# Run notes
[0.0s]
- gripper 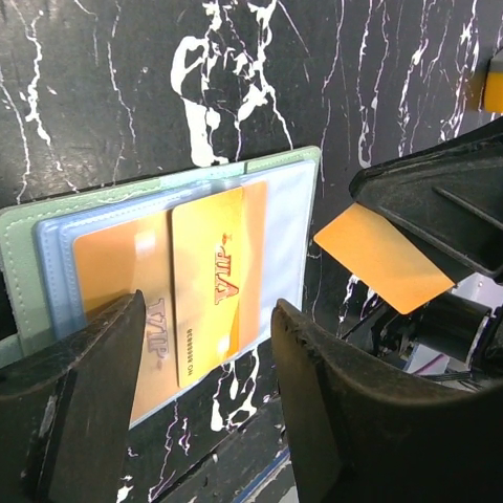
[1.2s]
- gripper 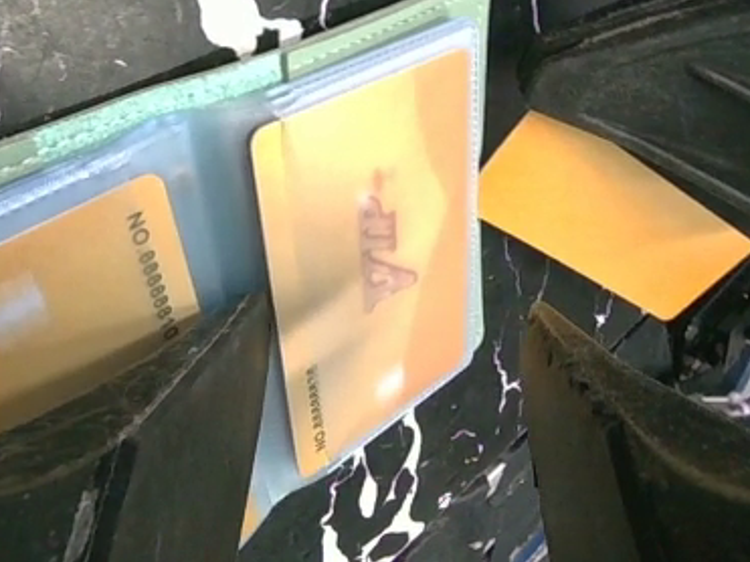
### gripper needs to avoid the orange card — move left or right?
Left.

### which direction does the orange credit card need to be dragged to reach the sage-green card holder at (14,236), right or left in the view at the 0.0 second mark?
Left.

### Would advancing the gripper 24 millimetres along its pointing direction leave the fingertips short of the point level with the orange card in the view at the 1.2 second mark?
Yes.

